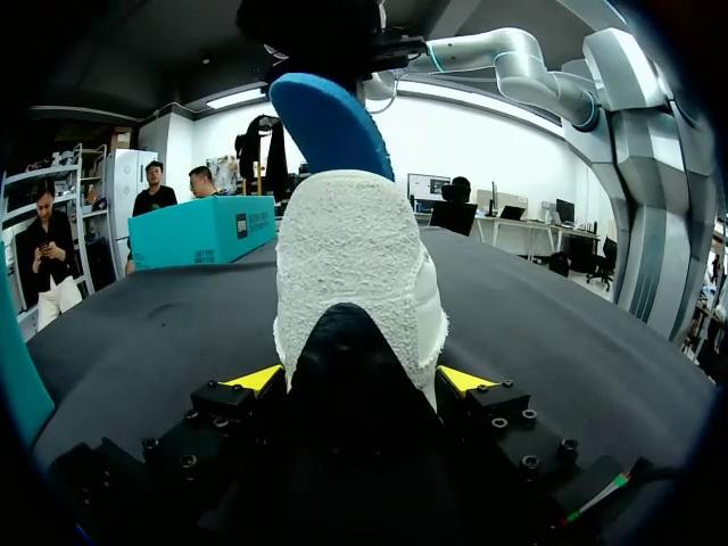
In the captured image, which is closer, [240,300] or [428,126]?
[240,300]

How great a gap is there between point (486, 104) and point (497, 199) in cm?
145.8

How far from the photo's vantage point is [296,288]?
94 millimetres

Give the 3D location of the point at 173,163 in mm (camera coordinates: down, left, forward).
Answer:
(-1659, 2700, 2343)

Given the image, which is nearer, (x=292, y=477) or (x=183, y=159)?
(x=292, y=477)

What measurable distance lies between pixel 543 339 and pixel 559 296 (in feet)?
0.498

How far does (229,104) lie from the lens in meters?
2.302

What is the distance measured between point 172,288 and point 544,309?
0.536 m

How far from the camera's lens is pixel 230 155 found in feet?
9.200

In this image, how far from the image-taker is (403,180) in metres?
3.014

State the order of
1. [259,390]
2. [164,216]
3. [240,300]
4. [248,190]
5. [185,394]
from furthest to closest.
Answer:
[248,190] → [164,216] → [240,300] → [185,394] → [259,390]

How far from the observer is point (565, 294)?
266 millimetres

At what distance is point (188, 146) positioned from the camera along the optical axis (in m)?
2.586

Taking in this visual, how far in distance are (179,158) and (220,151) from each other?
0.676 m

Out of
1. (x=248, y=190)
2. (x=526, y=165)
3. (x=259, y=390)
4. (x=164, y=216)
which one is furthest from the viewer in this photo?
(x=526, y=165)

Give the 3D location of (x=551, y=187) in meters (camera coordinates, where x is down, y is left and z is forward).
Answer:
(-1.611, -3.317, 3.011)

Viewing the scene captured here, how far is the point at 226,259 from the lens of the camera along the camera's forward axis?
430 mm

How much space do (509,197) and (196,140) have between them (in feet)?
16.323

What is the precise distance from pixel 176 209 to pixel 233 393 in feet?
1.586

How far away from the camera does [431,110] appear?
2.707m

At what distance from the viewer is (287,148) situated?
2776 millimetres

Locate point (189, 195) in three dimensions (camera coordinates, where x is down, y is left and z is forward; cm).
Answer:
(-130.5, 268.2, 286.3)

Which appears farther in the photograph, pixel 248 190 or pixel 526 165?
pixel 526 165
